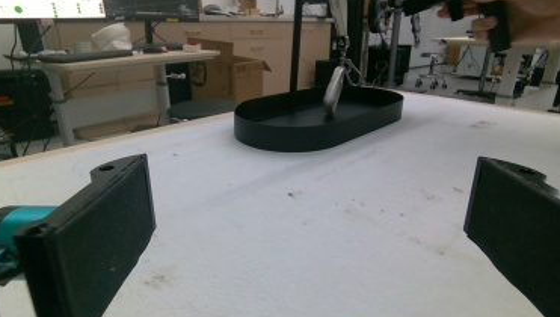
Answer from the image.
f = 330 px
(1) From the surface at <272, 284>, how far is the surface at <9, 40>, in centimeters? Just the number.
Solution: 296
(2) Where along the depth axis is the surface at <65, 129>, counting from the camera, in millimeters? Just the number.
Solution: 1601
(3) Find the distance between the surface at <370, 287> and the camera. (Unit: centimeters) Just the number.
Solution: 18
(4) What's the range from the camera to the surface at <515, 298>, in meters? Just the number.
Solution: 0.18
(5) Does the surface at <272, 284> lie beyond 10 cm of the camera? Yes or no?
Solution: yes
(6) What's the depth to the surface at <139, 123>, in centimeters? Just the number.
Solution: 207
